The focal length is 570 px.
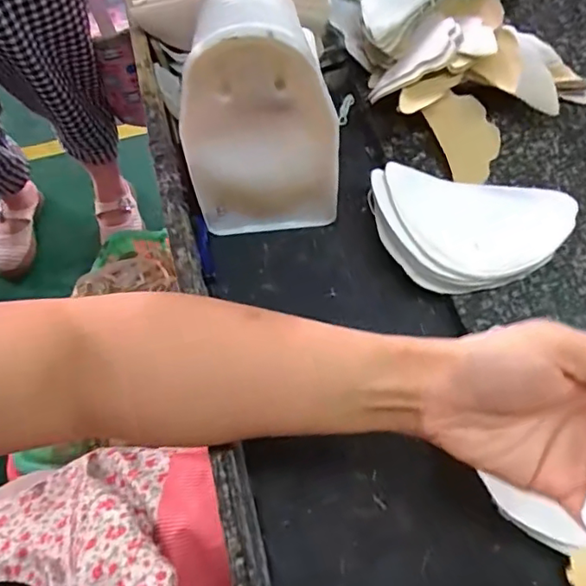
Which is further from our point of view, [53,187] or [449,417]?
[53,187]

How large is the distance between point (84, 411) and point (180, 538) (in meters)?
0.172

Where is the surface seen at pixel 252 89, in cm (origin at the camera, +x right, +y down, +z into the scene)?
(-2.7, -13.7, 36.4)

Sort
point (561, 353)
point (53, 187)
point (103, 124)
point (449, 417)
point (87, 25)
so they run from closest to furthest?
point (561, 353) < point (449, 417) < point (87, 25) < point (103, 124) < point (53, 187)

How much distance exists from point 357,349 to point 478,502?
0.180m

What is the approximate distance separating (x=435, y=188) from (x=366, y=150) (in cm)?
9.2

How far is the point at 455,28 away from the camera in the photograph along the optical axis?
18.96 inches

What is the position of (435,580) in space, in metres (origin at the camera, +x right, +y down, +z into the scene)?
(0.090, 0.179, 0.383)

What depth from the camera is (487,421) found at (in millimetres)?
268

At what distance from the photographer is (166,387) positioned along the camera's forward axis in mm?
305

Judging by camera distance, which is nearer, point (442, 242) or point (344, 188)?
point (442, 242)

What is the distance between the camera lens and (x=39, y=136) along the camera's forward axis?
153.8 centimetres

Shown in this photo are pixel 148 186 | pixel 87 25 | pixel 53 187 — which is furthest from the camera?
pixel 148 186

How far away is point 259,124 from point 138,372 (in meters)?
0.196

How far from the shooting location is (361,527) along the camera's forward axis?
402 millimetres

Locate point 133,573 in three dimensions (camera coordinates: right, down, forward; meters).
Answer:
(-0.104, 0.179, 0.391)

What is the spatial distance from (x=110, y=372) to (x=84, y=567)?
180 millimetres

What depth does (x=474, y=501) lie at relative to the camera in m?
0.399

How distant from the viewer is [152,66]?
1.548 feet

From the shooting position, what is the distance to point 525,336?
251 millimetres

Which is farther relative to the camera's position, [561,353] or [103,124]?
[103,124]

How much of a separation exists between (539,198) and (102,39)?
0.782 metres

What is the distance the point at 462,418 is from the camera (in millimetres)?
269
